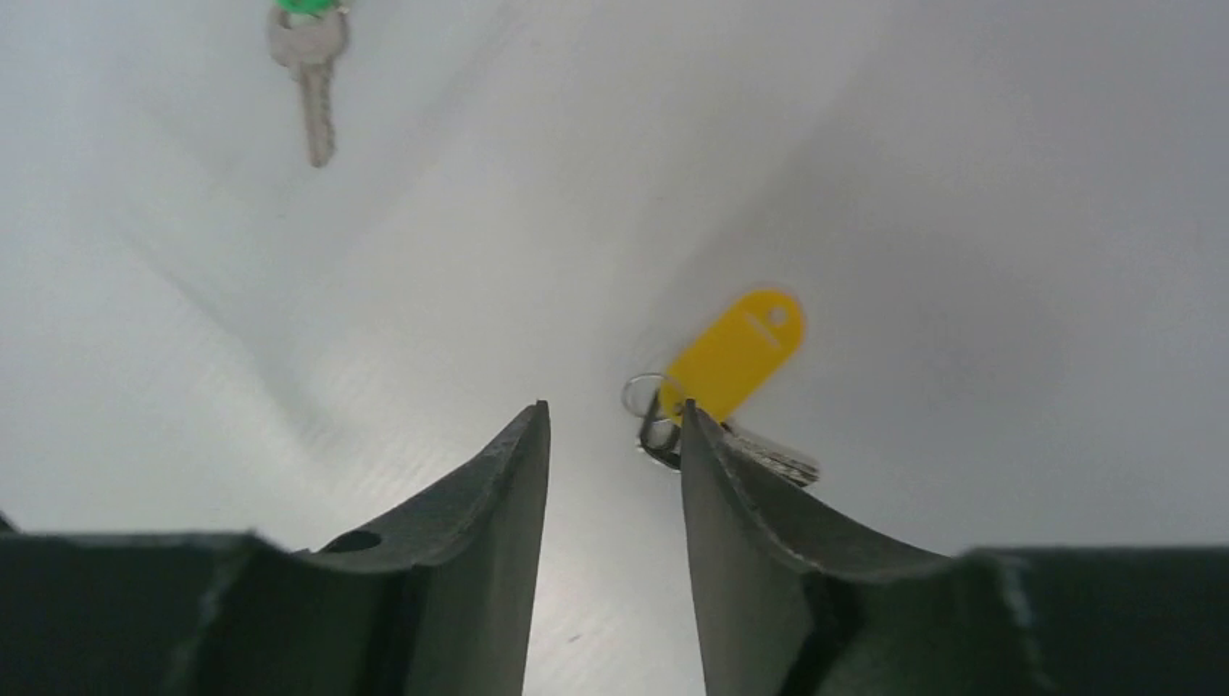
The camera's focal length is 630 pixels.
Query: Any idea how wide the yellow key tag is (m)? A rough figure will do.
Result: 0.02
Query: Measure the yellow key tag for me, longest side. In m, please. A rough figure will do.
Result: 0.05
